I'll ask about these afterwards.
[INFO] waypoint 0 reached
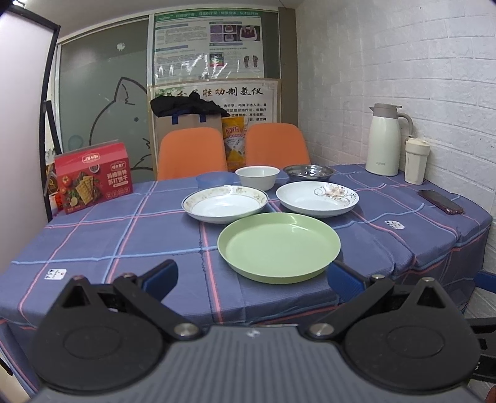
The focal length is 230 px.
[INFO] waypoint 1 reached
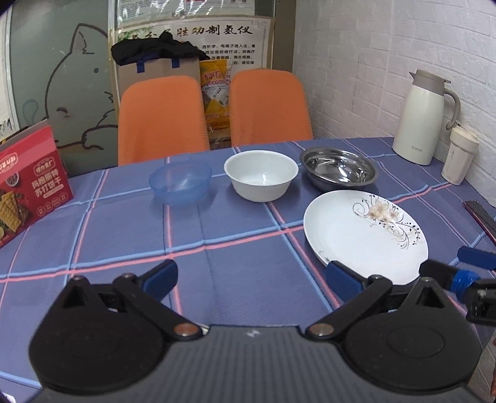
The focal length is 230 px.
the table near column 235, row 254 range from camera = 27.6 cm
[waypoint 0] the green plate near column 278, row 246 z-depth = 34.7 cm
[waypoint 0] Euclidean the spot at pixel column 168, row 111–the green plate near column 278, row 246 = 126.8 cm
